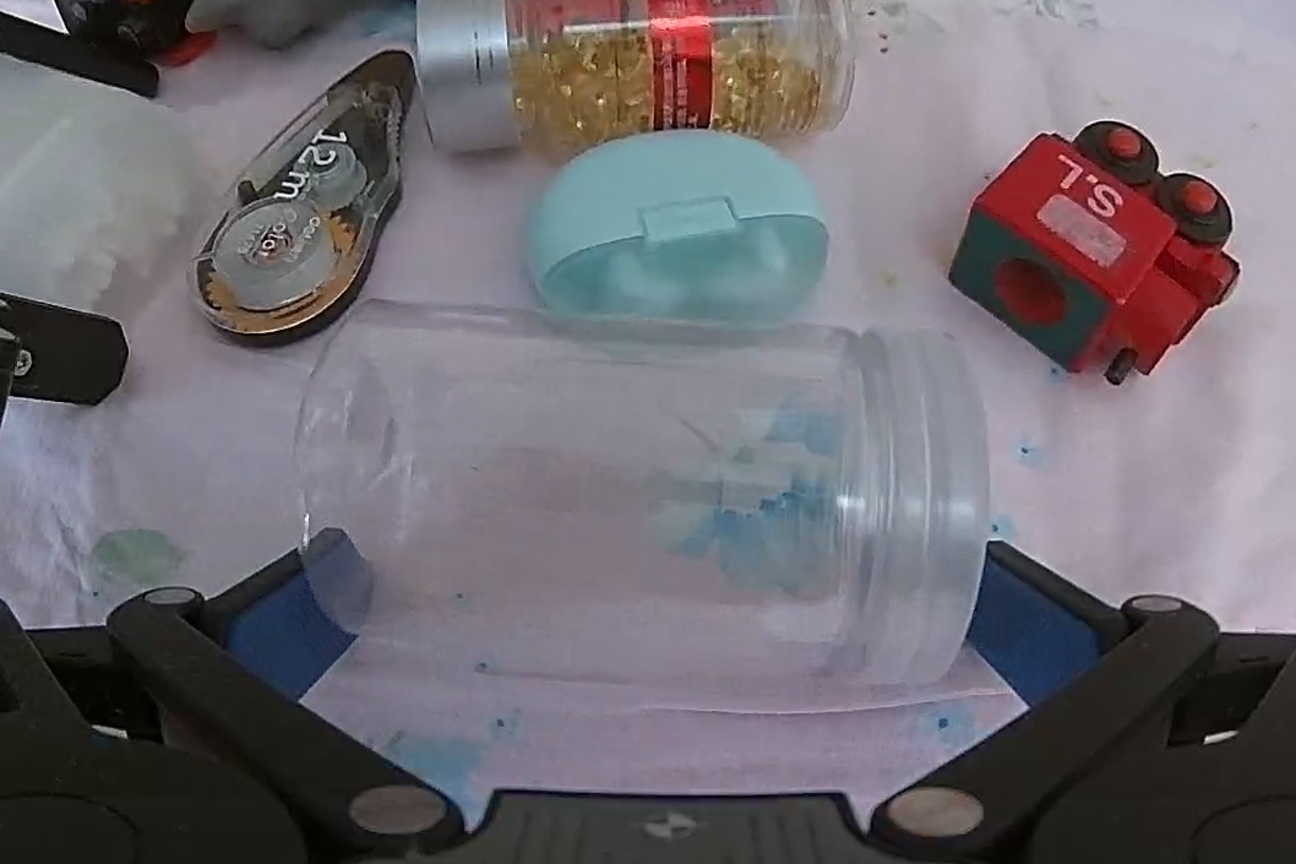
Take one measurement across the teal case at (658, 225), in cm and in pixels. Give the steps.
Real span ≈ 5.8 cm
Edges: (527, 221), (827, 231)
Apparent span = √((827 - 527)² + (231 - 221)²) = 300 px
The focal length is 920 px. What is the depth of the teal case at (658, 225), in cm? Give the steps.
Distance from the camera = focal length · real span / apparent span = 920 · 5.8 / 300 = 17.8 cm
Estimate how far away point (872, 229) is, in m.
0.198
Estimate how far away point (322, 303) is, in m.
0.176
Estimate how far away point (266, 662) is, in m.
0.096
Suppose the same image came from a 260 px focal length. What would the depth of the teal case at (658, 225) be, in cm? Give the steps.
Distance from the camera = focal length · real span / apparent span = 260 · 5.8 / 300 = 5.0 cm
